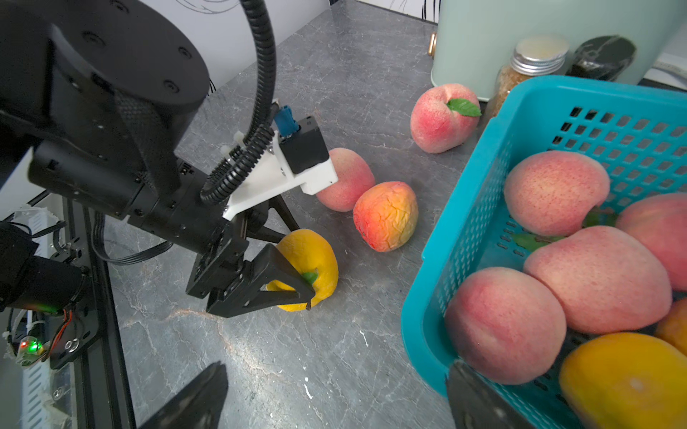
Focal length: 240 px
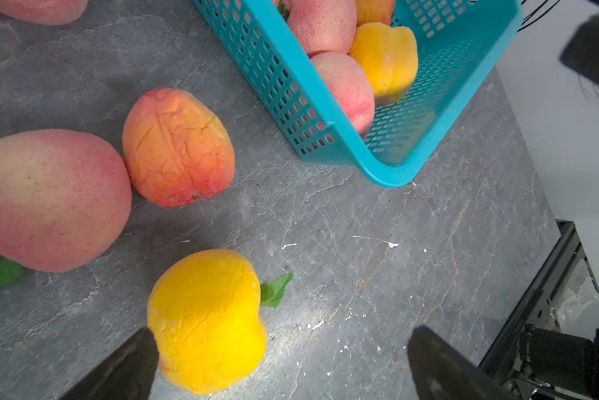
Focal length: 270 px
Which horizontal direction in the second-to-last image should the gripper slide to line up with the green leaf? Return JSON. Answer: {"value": "right"}
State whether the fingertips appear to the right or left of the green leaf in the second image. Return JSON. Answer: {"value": "right"}
